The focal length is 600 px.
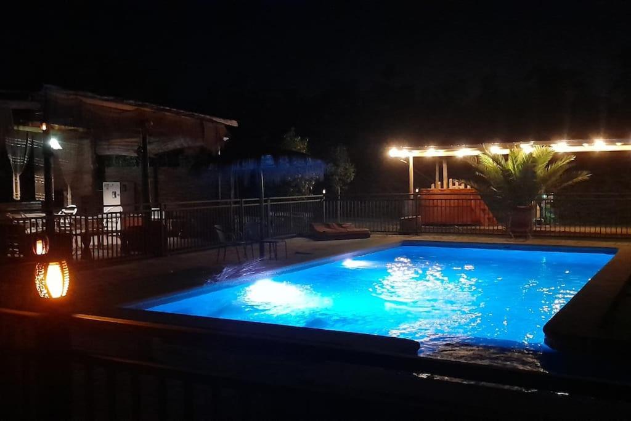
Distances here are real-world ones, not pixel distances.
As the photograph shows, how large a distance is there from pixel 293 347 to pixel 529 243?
12.7 m

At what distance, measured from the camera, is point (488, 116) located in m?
28.3

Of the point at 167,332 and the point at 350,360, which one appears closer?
the point at 350,360

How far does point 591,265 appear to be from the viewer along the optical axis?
12.2 meters

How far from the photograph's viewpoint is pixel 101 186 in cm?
1756

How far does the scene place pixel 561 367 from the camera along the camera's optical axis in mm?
5168

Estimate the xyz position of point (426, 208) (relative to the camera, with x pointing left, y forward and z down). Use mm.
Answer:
(-3362, 18016, -75)

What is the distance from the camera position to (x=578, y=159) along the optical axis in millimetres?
21094

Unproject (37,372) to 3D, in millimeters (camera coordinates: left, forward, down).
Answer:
(1496, 3205, 872)

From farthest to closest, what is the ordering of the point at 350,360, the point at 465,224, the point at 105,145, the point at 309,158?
the point at 465,224, the point at 105,145, the point at 309,158, the point at 350,360

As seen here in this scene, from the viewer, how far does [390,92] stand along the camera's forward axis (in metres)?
33.6

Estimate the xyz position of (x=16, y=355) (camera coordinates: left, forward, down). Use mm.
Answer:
(1689, 3365, 821)

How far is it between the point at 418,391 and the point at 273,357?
76.4 inches

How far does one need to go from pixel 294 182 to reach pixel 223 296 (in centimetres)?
1087

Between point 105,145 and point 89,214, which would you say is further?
point 105,145

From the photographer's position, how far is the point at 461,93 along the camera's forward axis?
33.6 meters

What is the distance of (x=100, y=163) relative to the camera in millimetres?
17453

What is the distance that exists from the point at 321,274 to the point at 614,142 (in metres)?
9.73

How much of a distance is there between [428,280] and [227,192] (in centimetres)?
950

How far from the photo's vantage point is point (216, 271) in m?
9.80

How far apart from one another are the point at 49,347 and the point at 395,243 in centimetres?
1194

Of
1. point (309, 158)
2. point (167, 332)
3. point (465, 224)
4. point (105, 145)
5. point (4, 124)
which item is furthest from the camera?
point (465, 224)

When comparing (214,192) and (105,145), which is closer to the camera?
(105,145)
